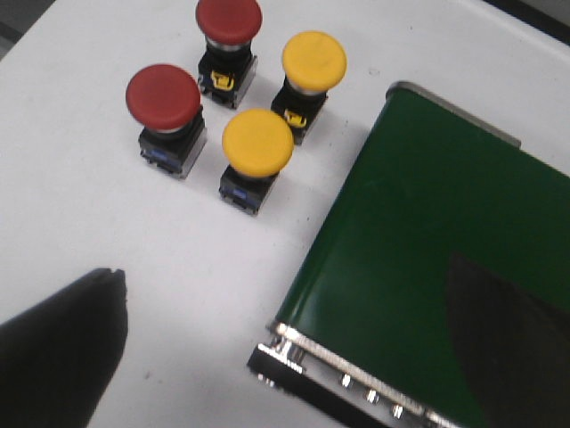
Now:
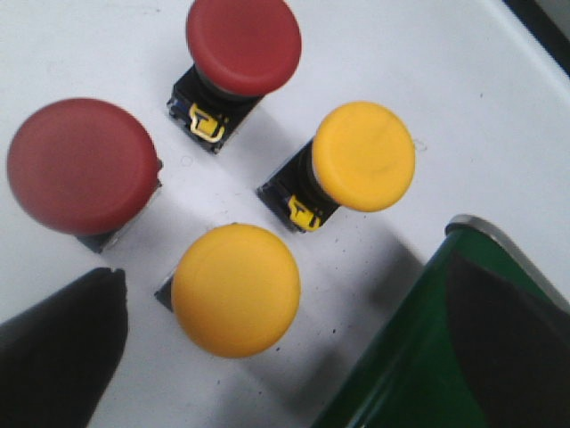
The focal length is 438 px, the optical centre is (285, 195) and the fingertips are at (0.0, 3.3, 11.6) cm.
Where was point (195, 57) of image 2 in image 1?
[205, 32]
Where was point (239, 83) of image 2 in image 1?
[231, 38]
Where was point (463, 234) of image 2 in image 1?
[395, 93]
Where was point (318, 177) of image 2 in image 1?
[291, 82]
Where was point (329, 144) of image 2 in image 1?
[289, 58]
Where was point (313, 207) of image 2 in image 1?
[300, 112]
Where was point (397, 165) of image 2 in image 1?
[333, 59]
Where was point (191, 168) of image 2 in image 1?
[223, 121]
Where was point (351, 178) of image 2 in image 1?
[308, 73]
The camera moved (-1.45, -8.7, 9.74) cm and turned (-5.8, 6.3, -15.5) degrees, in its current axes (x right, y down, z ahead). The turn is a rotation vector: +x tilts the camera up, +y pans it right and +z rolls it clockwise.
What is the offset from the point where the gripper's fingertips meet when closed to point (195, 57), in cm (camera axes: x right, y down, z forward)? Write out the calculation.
In image 1: (205, 32)
Lens distortion: small
Corrected for the turn = (205, 32) rotated by (5.8, -6.3, 15.5) degrees = (206, -48)
Disparity in y = -48 - 57 = -105 px
Pixels from centre = -48 - 195 = -243 px
Depth = (focal length × move down - pixels from centre × move ahead) / disparity = (438 × (-8.7) - (-243) × 9.74) / (-105) = (-3810.6 - (-2366.82)) / (-105) = -1443.78 / (-105) = 13.8 cm
Right of the camera = (x - centre x) × depth / focal length = (195 - 285) × 13.8 / 438 = -2.8 cm
Down from the camera = (y - centre y) × depth / focal length = (57 - 195) × 13.8 / 438 = -4.3 cm
From the fingertips = (right, down, depth) - fingertips = (-2.8, -4.3, 13.8) - (0.0, 3.3, 11.6) = (-2.8, -7.6, 2.2) cm
Between the fingers? no
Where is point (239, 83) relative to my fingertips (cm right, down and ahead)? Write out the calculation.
In image 1: (231, 38)
Lens distortion: small
Corrected for the turn = (231, 38) rotated by (5.8, -6.3, 15.5) degrees = (231, -33)
Disparity in y = -33 - 83 = -116 px
Pixels from centre = -33 - 195 = -228 px
Depth = (focal length × move down - pixels from centre × move ahead) / disparity = (438 × (-8.7) - (-228) × 9.74) / (-116) = (-3810.6 - (-2220.72)) / (-116) = -1589.88 / (-116) = 13.7 cm
Right of the camera = (x - centre x) × depth / focal length = (239 - 285) × 13.7 / 438 = -1.4 cm
Down from the camera = (y - centre y) × depth / focal length = (83 - 195) × 13.7 / 438 = -3.5 cm
From the fingertips = (right, down, depth) - fingertips = (-1.4, -3.5, 13.7) - (0.0, 3.3, 11.6) = (-1.4, -6.8, 2.1) cm
Between the fingers? no
